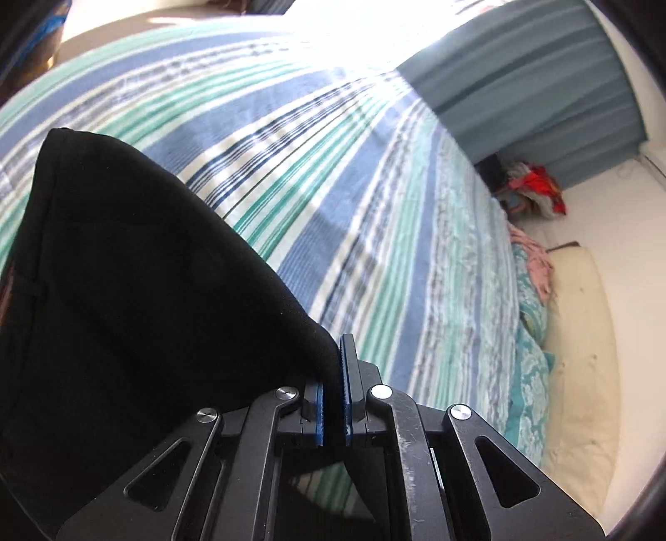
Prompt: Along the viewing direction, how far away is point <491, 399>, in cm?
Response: 57.9 centimetres or so.

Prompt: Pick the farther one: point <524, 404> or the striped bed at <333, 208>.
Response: Point <524, 404> is the farther one.

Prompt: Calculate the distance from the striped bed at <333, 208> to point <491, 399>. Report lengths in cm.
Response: Approximately 68.7 centimetres.

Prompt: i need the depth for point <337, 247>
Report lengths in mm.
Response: That's 354 millimetres.

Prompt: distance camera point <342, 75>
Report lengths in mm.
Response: It's roughly 634 millimetres from the lens.

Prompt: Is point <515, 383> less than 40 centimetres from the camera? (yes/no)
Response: no

